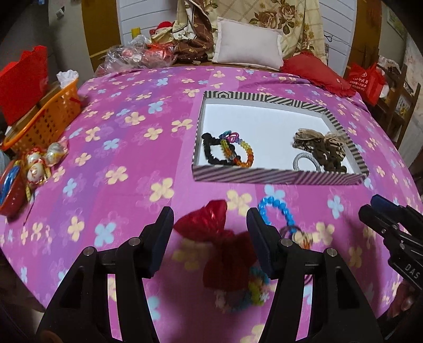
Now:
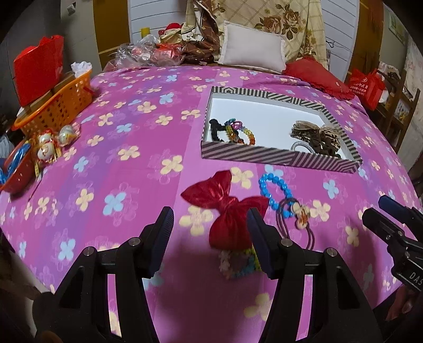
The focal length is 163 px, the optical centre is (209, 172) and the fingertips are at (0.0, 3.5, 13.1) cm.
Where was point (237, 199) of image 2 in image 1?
[233, 233]
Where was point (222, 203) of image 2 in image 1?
[217, 238]
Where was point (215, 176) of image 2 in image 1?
[209, 205]
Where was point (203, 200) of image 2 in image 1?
[196, 233]
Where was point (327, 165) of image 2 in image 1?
[332, 180]
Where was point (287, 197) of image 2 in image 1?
[289, 224]
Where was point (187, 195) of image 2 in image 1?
[179, 227]
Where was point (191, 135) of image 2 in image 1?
[182, 152]
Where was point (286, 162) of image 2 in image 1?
[289, 181]
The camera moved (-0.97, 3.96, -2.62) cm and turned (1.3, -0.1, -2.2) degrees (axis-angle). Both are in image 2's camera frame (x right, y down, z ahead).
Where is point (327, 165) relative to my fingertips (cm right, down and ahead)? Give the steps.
Same point in image 1: (332, 180)
Lens distortion: too large to triangulate
Estimated depth ≈ 23.9 cm
Right of the camera ≈ 21.5 cm
Down from the camera ≈ -1.3 cm
Offset = (right, down, depth) − fingertips = (21.5, -1.3, 23.9) − (0.0, 3.5, 13.1) = (21.5, -4.8, 10.8) cm
Between the fingers? no
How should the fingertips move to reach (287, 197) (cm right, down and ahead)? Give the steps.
Same point in image 1: (289, 224)
Lens distortion: too large to triangulate
Estimated depth ≈ 21.0 cm
Right of the camera ≈ 11.1 cm
Down from the camera ≈ 3.5 cm
Offset = (right, down, depth) − fingertips = (11.1, 3.5, 21.0) − (0.0, 3.5, 13.1) = (11.1, 0.0, 7.9) cm
Between the fingers? no
